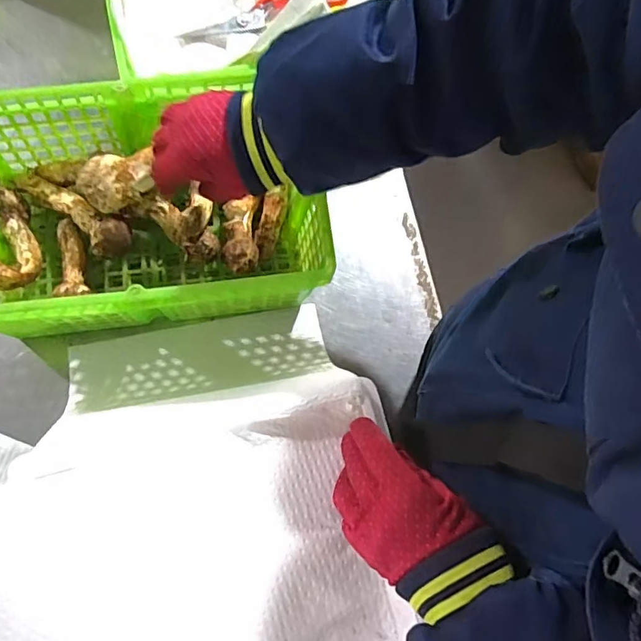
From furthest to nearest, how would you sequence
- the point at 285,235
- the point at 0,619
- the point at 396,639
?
1. the point at 285,235
2. the point at 396,639
3. the point at 0,619

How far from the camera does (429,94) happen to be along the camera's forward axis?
32.7cm

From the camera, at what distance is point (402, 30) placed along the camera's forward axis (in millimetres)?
319

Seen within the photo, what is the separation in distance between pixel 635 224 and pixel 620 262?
0.013m

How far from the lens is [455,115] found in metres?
0.340

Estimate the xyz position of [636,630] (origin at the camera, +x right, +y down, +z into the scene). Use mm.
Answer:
(99, 99, 161)

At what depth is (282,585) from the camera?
13.82 inches

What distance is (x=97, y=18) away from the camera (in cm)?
61.1

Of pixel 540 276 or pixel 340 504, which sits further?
pixel 540 276

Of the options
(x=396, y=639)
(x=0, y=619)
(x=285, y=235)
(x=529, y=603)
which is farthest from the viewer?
(x=285, y=235)

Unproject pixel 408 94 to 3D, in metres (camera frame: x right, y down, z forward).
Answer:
(0.053, -0.140, 0.328)

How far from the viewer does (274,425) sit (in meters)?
0.391

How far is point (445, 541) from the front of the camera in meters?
0.304

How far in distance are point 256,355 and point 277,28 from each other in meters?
0.311

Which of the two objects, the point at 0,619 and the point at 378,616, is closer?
the point at 0,619

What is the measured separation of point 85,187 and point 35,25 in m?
0.302

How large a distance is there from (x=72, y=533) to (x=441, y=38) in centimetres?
41.0

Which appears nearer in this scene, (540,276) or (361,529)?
(361,529)

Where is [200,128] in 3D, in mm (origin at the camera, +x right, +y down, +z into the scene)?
(-92, -143, 377)

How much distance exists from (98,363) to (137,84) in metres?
0.271

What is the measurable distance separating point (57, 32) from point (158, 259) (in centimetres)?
33.9

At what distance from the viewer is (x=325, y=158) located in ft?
1.181

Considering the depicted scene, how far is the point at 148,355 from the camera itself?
0.504 m
